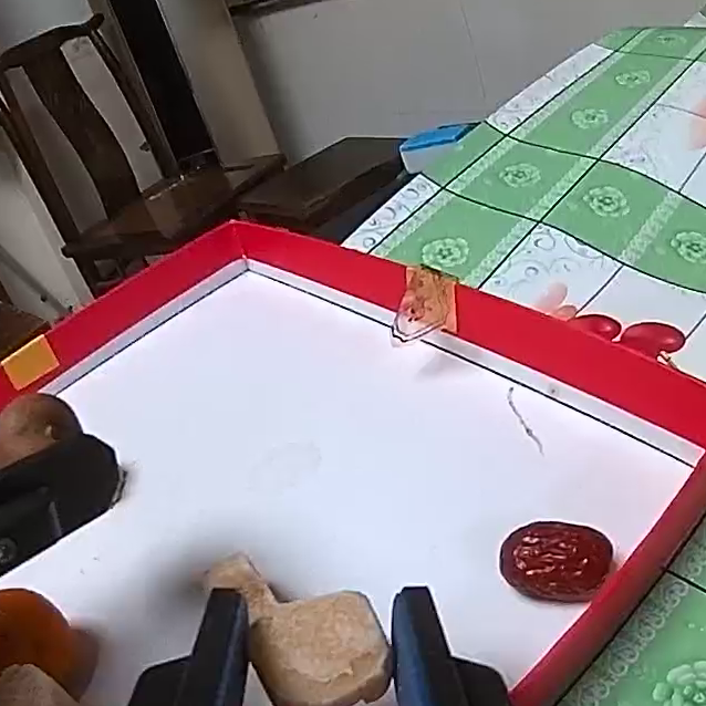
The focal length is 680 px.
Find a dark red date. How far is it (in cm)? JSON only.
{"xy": [552, 558], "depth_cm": 15.4}
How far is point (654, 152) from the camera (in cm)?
29.7
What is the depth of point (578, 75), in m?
0.360
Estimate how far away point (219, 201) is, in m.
1.433
